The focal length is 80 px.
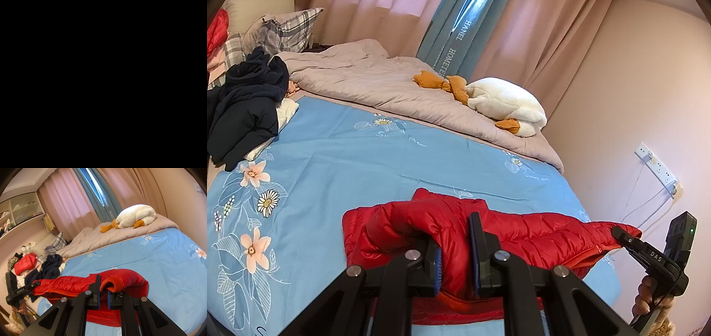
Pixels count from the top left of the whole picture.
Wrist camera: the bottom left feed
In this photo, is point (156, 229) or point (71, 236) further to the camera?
point (71, 236)

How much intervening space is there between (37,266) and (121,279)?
45.11 inches

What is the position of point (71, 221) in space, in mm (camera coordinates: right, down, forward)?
(-671, -754, 1483)

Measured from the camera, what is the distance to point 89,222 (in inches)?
57.84

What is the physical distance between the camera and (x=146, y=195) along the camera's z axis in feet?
2.980

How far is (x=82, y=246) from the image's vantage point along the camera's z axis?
37.19 inches

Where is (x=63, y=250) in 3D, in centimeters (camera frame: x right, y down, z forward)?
(-58.8, -9.7, 109.0)

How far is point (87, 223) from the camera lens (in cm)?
150.0

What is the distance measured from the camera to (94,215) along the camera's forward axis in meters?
1.339

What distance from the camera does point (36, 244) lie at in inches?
44.24

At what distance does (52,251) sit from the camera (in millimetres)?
1087

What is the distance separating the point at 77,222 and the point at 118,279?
1.686m

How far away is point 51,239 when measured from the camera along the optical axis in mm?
1439

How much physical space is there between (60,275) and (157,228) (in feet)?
3.561

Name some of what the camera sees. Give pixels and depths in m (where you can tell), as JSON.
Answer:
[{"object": "ribbed orange-red hem", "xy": [112, 284], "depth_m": 0.081}, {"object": "red jacket", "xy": [72, 284]}]

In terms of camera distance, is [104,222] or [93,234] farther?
[104,222]

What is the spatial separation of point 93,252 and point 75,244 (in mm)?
534

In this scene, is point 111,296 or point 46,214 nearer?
point 111,296
